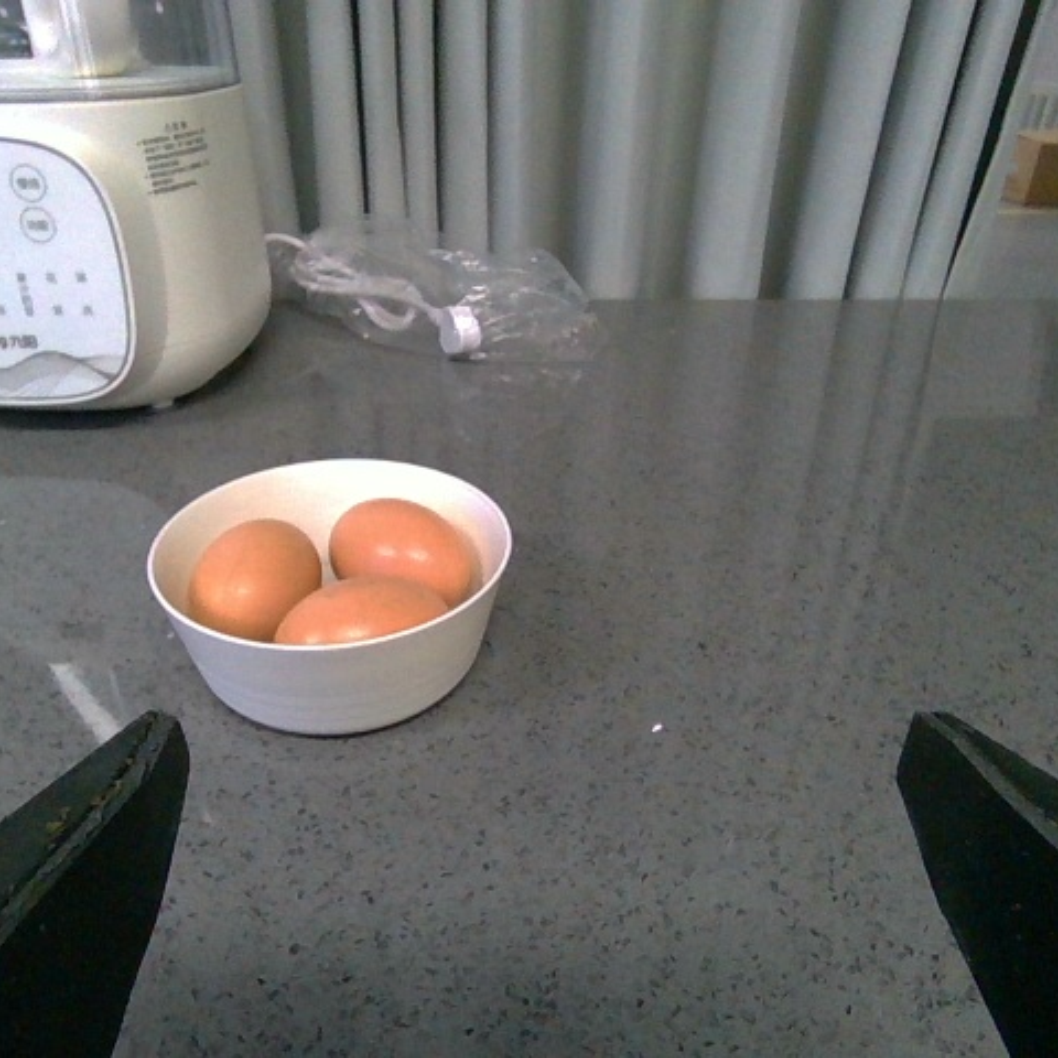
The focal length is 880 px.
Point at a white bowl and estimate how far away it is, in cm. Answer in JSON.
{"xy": [349, 688], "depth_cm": 25.3}
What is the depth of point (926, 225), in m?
0.69
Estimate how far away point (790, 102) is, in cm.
64.4
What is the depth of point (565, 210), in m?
0.70
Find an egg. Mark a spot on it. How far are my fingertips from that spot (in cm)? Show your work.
Where the fingertips would meet: at (525, 737), depth: about 10.0 cm
Egg: at (382, 538), depth: about 30.0 cm
Ahead = object depth - fingertip depth = 30.0 - 10.0 = 20.0 cm
Right of the fingertips: about -3.3 cm
Down from the fingertips: about -2.3 cm
Straight-line distance = sqrt(ahead^2 + right^2 + down^2) = sqrt(20.0^2 + (-3.3)^2 + (-2.3)^2) = 20.4 cm
